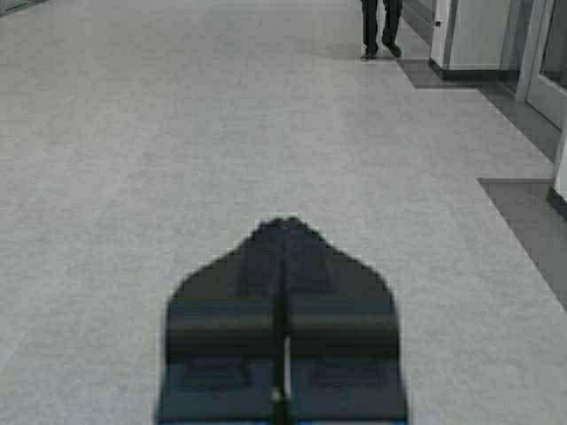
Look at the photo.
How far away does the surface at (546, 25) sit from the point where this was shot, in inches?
154.9
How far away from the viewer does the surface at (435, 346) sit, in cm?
175.4
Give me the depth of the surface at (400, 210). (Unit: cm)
256.2
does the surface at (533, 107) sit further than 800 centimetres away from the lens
no
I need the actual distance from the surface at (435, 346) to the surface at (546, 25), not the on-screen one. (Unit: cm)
301.2
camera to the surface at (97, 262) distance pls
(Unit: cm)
217.5
